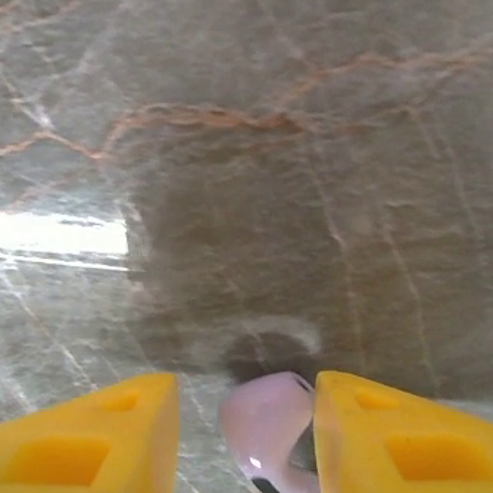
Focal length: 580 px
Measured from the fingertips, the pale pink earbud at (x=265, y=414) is 0.004 metres away.
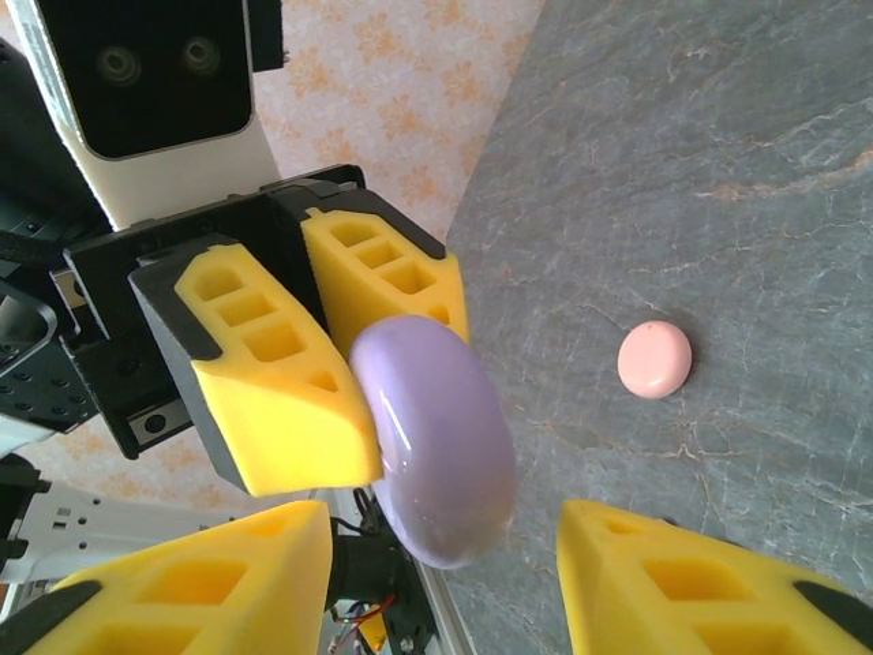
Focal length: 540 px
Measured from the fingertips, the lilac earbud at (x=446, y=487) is 0.009 metres away.
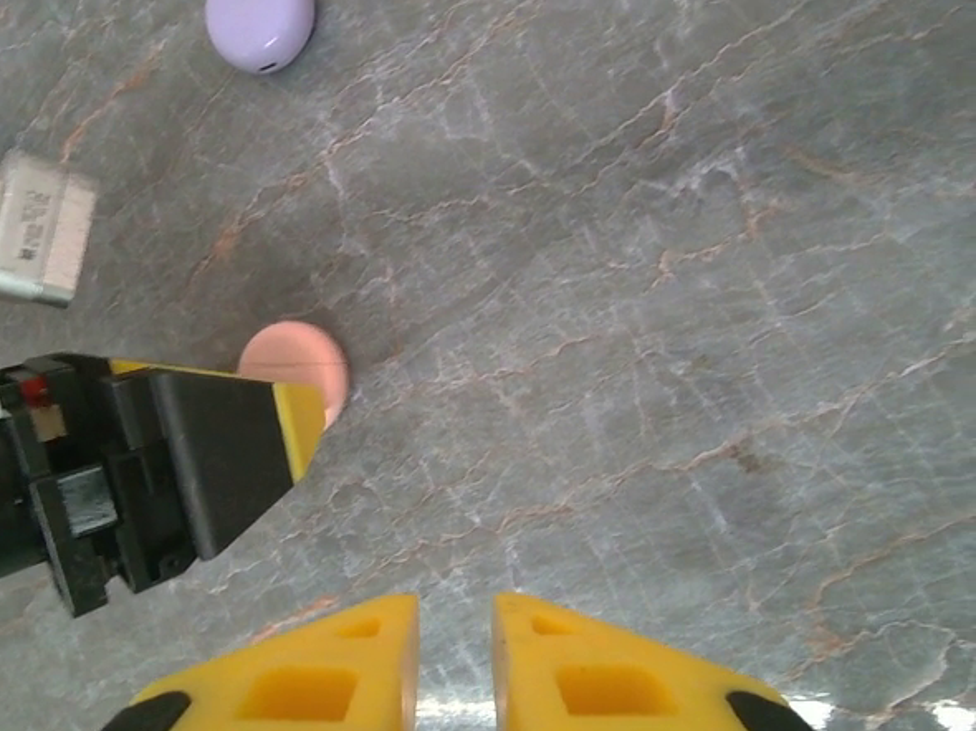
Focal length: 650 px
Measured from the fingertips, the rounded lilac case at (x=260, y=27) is 0.264 metres away.
